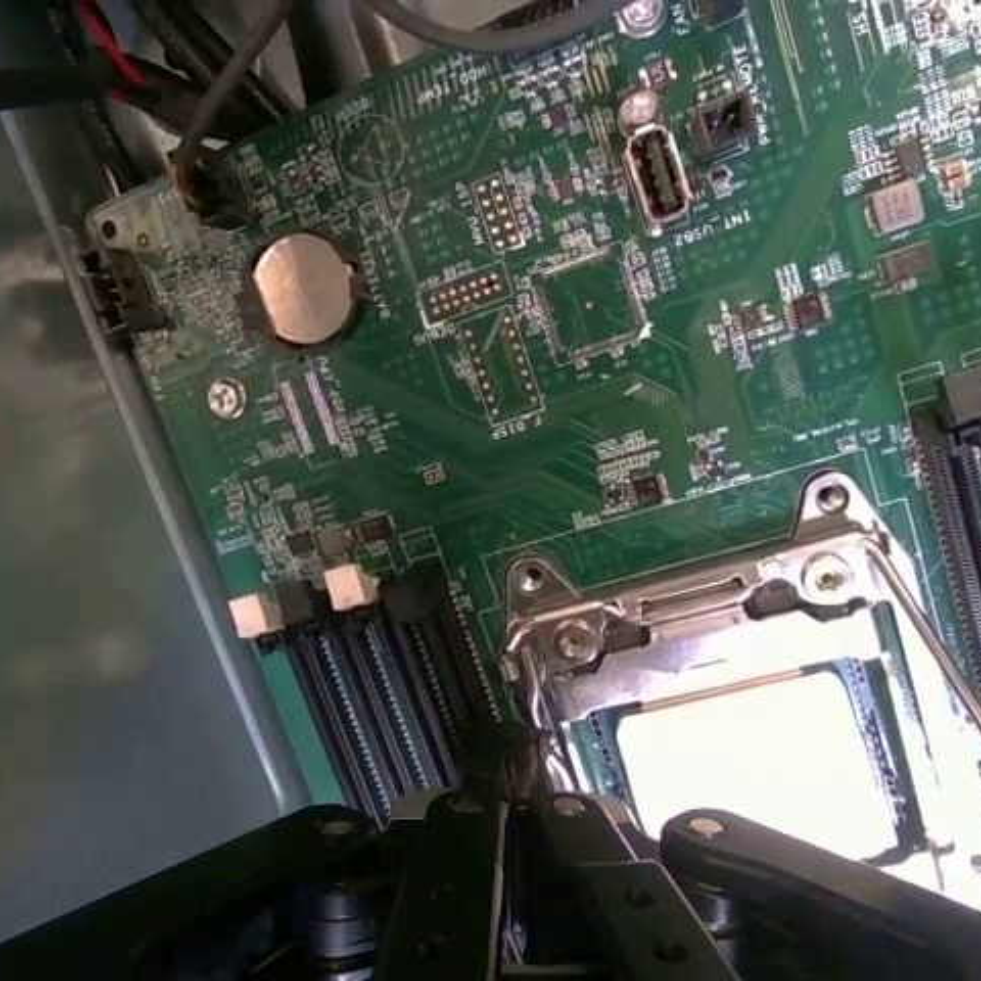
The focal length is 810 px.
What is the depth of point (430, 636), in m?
0.162
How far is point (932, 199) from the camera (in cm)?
13.0
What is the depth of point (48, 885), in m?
0.114
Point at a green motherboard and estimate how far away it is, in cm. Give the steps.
Position in the image: (669, 274)
Edge pixels: (587, 38), (617, 579)
Apparent span = sqrt((617 - 587)^2 + (579 - 38)^2) = 542 px
Physical span ≈ 9.6 cm
Distance = focal length * physical span / apparent span = 810 * 9.6 / 542 = 14.3 cm
